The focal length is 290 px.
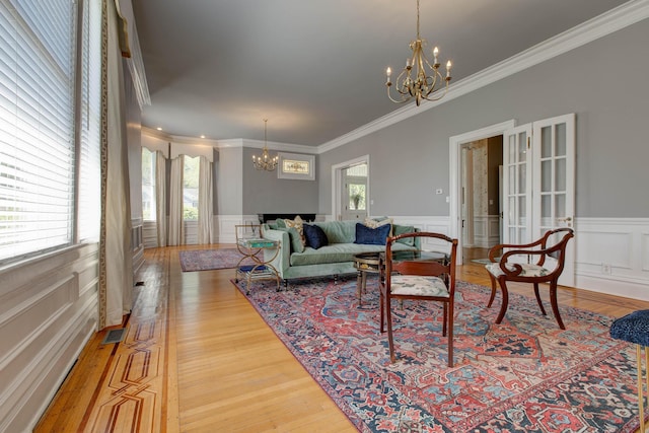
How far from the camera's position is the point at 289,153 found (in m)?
9.07

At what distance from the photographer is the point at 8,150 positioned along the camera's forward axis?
1128 mm

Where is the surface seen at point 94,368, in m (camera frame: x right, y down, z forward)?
(-1.38, 0.91, 1.73)

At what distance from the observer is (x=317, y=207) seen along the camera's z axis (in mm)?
9539

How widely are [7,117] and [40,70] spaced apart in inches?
16.6

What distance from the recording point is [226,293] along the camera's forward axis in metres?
3.35

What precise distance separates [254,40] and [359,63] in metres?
1.48

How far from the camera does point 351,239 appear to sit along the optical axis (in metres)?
4.52

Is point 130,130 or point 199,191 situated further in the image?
point 199,191

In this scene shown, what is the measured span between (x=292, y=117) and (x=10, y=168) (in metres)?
5.74

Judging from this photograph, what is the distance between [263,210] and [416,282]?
735 cm

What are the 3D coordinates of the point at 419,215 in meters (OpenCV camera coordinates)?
(1.86, -0.02, 5.64)

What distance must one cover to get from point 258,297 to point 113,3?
3.00 meters

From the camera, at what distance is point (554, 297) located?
2.34m

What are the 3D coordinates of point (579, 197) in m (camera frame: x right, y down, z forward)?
(3.08, -0.23, 3.47)

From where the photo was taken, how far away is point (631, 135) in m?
3.08

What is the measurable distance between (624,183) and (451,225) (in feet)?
7.10

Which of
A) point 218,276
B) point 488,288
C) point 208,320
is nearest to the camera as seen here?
point 208,320

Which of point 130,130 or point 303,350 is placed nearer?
point 303,350

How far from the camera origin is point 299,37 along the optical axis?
353cm

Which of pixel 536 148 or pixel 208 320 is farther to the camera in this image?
pixel 536 148

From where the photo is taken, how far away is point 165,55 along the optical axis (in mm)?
3934

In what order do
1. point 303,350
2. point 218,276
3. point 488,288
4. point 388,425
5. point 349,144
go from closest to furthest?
1. point 388,425
2. point 303,350
3. point 488,288
4. point 218,276
5. point 349,144
